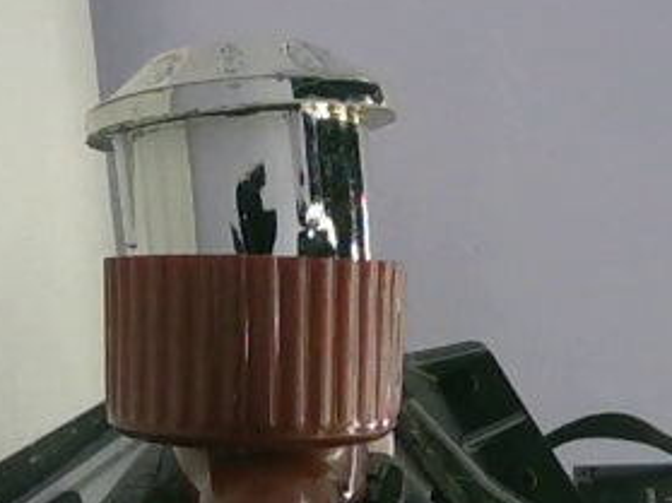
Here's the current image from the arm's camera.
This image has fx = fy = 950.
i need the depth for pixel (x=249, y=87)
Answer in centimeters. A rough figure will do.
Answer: Roughly 11 cm.
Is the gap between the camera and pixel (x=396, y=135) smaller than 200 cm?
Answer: Yes.
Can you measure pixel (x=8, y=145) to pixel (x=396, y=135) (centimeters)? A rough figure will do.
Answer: Roughly 33 cm.
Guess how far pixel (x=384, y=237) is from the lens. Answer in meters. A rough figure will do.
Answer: Roughly 0.84 m.
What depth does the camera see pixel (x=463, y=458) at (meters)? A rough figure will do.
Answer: Roughly 0.21 m.
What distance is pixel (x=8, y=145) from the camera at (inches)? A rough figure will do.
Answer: Roughly 26 in.
